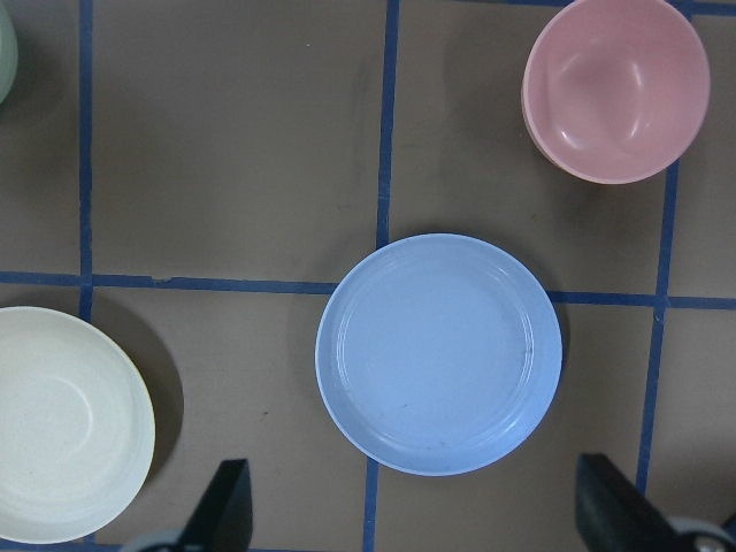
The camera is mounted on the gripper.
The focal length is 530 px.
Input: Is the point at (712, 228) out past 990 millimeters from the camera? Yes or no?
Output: no
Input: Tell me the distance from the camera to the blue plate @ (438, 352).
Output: 456 millimeters.
